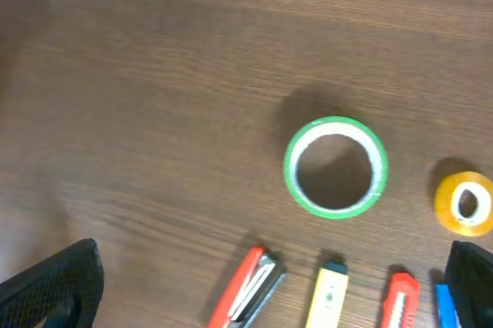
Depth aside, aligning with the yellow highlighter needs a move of 5 cm right and 20 cm down.
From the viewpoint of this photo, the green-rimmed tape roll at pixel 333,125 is 32 cm away.
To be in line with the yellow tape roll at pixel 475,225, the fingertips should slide 17 cm right.
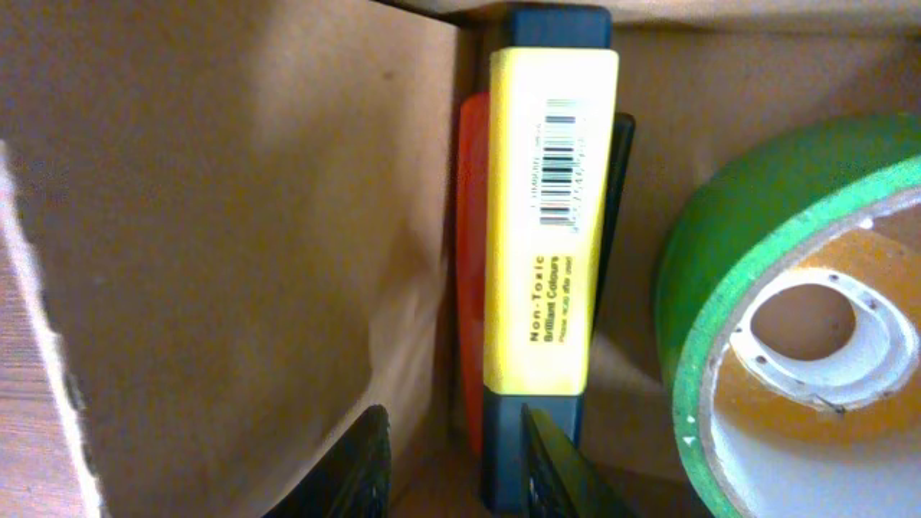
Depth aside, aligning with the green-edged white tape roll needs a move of 6 cm right and 5 cm up.
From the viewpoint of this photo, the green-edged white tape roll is 8 cm away.
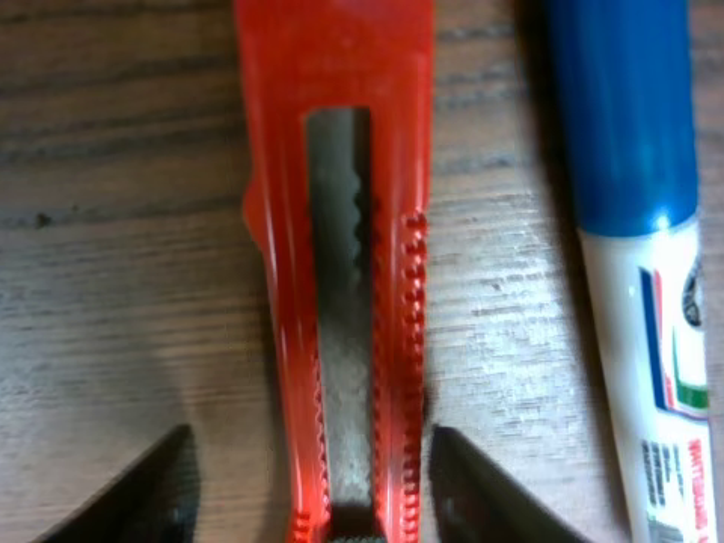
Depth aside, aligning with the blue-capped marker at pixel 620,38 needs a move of 4 cm right and 7 cm up.
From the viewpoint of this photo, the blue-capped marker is 6 cm away.
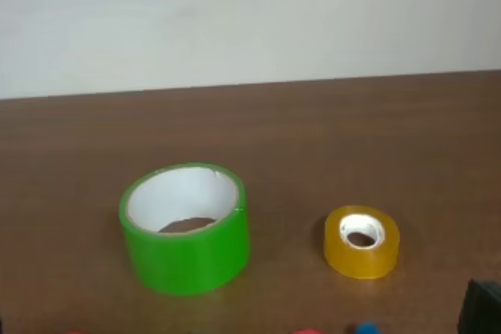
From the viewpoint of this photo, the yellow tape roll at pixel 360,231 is 36 cm away.
